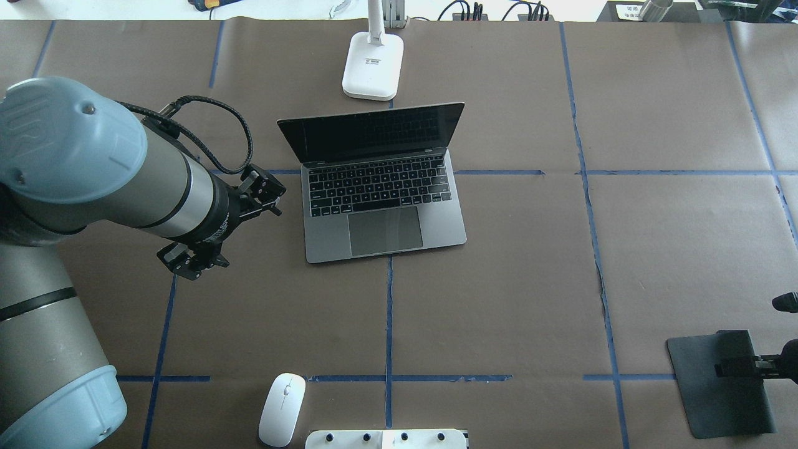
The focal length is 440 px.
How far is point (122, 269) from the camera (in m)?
0.821
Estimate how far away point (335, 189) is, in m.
0.868
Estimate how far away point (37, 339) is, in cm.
28.8
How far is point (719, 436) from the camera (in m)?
0.733
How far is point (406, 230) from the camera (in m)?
0.843
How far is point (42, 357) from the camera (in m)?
0.287
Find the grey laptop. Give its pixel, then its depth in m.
(340, 157), 0.895 m
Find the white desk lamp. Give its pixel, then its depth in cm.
(372, 68), 96.6 cm
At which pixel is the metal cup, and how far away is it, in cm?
(654, 10), 107.5 cm
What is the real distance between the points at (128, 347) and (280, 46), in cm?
70.7
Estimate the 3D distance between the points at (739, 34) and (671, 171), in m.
0.438
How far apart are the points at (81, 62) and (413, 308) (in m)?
0.929
